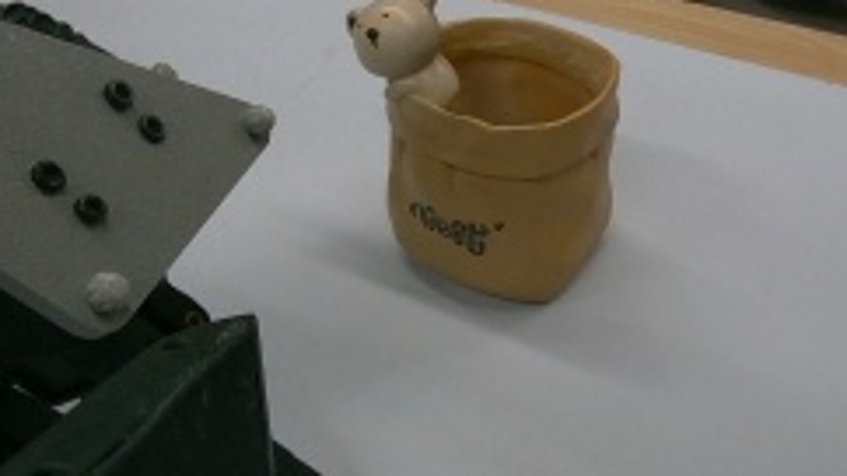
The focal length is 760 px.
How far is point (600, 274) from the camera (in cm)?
28.9
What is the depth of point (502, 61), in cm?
28.0
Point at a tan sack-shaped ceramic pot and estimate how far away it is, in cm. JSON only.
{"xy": [498, 159], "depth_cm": 23.2}
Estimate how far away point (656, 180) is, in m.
0.330
